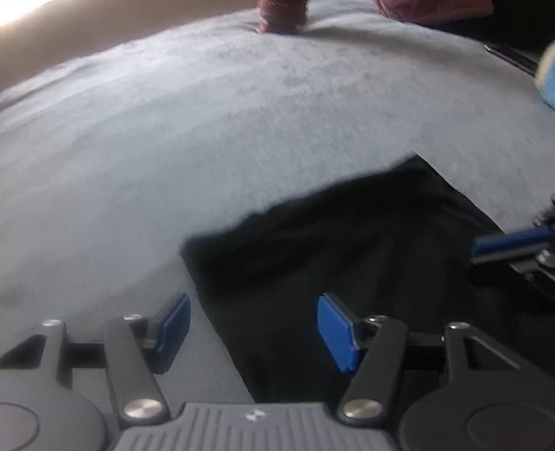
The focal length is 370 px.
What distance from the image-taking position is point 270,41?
61.9 centimetres

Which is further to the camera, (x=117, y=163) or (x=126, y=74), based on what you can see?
(x=126, y=74)

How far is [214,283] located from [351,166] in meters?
0.176

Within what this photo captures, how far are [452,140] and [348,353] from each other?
34.9 cm

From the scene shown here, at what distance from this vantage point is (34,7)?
100.9 centimetres

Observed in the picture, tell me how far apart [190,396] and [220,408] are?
0.577 feet

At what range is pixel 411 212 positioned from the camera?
0.283 m

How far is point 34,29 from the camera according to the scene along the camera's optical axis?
1052 millimetres

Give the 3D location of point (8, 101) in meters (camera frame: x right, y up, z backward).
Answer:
(-0.577, 0.267, -0.609)

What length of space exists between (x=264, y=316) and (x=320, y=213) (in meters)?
0.092

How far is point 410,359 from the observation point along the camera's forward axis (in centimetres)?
9.1

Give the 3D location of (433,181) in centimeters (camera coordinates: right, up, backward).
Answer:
(13.5, 3.7, -29.9)

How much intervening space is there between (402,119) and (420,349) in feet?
1.208

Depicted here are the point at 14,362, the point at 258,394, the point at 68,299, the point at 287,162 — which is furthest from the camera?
the point at 287,162

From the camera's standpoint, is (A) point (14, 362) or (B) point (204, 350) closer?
(A) point (14, 362)

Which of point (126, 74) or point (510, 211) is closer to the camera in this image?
point (510, 211)

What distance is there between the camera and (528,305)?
0.220m

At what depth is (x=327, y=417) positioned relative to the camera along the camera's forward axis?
0.202ft

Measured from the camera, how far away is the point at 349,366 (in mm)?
94

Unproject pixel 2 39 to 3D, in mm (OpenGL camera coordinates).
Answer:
(-1059, 723, -1004)

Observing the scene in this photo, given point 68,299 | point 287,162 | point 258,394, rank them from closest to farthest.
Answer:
point 258,394 < point 68,299 < point 287,162

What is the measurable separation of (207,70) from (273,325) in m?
0.456

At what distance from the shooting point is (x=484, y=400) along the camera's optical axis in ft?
0.200
